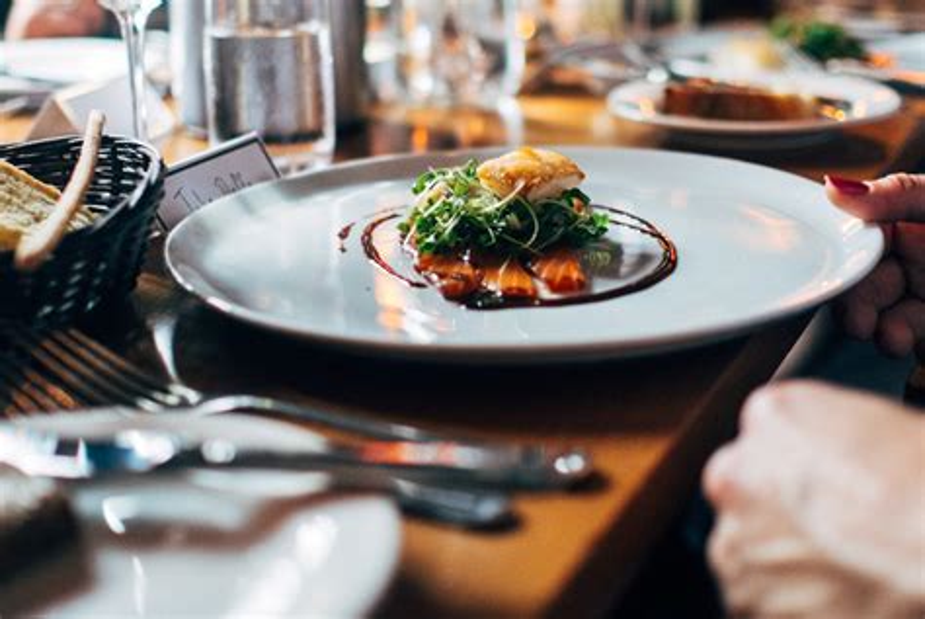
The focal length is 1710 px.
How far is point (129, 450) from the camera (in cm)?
52.2
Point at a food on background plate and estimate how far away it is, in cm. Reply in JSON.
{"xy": [736, 102], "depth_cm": 98.6}
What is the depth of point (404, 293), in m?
0.661
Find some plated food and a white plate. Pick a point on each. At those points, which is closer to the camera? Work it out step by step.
Plated food: at (512, 233), depth ≈ 72.6 cm
White plate: at (377, 313), depth ≈ 64.0 cm
Compare the depths: 64.0 < 72.6
Answer: white plate
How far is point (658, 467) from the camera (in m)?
0.559
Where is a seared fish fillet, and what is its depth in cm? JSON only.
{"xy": [529, 174], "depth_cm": 74.6}
